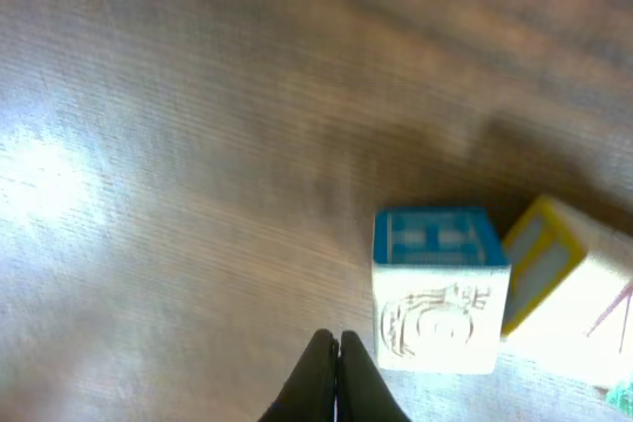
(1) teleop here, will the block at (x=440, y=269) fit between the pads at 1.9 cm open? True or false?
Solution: False.
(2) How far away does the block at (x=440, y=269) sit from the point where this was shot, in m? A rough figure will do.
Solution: 0.08 m.
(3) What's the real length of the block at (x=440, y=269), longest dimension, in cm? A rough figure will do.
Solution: 4 cm.
